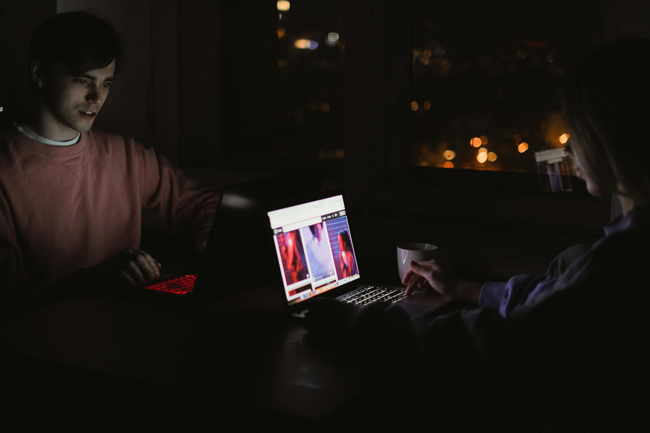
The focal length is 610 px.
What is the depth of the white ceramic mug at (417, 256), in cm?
154.0
